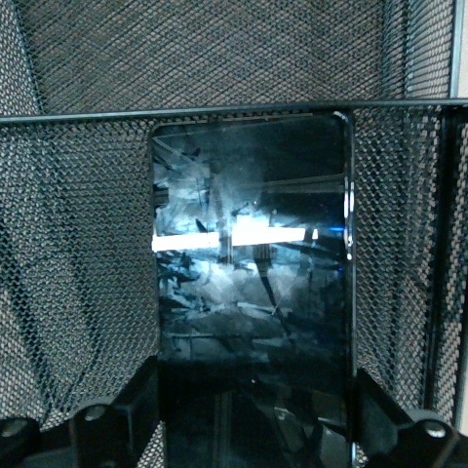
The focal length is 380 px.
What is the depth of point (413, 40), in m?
0.193
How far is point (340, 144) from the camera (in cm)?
12.6
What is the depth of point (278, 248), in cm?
13.0
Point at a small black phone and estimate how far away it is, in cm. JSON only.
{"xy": [253, 194], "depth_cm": 12.9}
